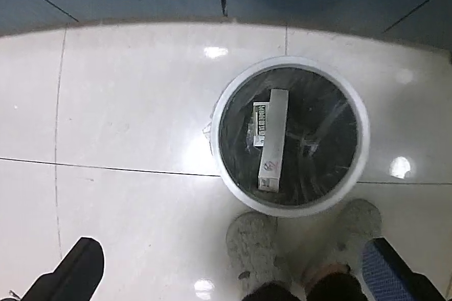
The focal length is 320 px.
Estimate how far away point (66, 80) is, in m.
0.759
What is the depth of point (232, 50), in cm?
74.5
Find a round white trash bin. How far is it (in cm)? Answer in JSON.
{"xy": [326, 141], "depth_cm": 59.0}
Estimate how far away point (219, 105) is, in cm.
48.2
